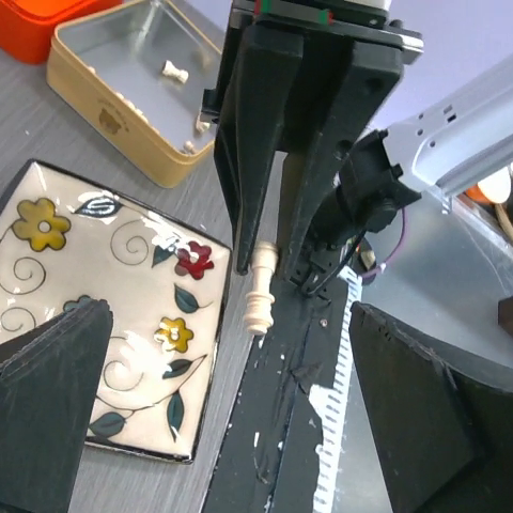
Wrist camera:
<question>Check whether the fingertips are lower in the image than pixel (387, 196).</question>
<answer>yes</answer>
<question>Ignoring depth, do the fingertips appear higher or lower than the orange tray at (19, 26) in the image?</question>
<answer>lower</answer>
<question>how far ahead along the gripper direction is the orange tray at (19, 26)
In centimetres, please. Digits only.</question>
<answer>34.2</answer>
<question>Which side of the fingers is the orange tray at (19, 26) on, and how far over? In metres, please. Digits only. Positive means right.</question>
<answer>-0.201</answer>
